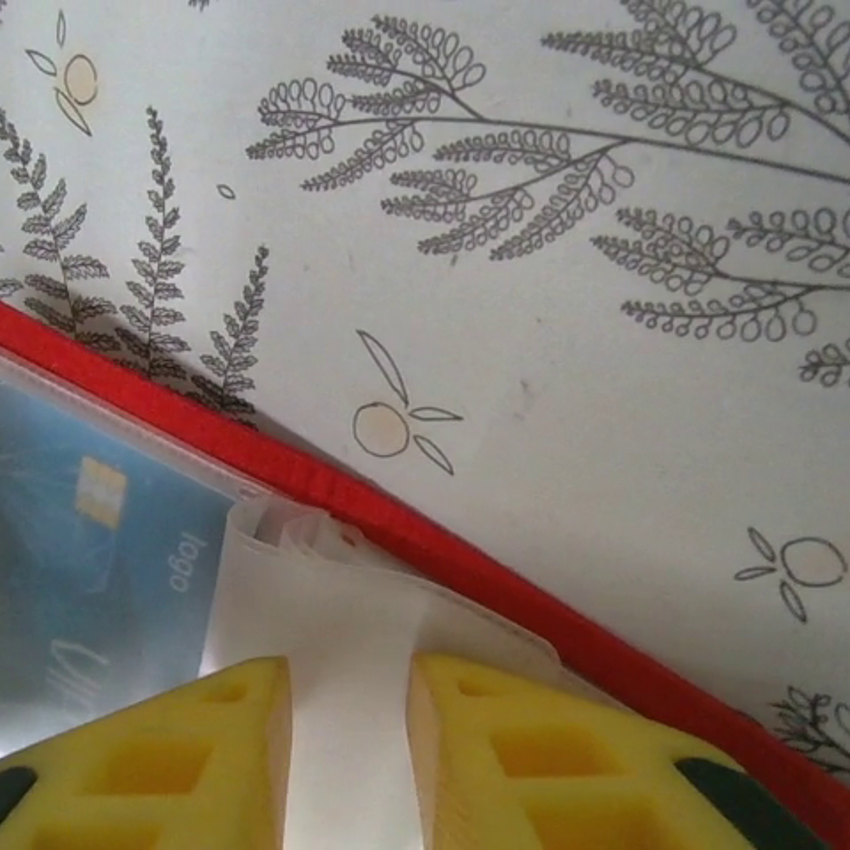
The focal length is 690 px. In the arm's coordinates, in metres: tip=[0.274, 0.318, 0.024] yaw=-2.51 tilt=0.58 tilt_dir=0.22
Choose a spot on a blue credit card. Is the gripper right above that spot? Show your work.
Blue credit card: pixel (85, 544)
Where the gripper would land: (365, 676)
Gap right in the image ≈ -0.051 m
Gap up in the image ≈ 0.011 m
Image right, in the arm's axes = (cos(yaw), sin(yaw)) = (cos(-2.51), sin(-2.51)) = (-0.807, -0.590)
Image up, in the arm's axes = (-sin(yaw), cos(yaw)) = (0.590, -0.807)
Move = gap right * image right + gap up * image up = -0.051 * (-0.807, -0.590) + 0.011 * (0.590, -0.807) = (0.048, 0.021) m
Goal = tip + move = (0.274, 0.318) + (0.048, 0.021) = (0.322, 0.339) m
Length of the move = sqrt(0.048^2 + 0.021^2) = 0.052 m
Lined up (within 0.02 m)? 0.052 >= 0.02, so no
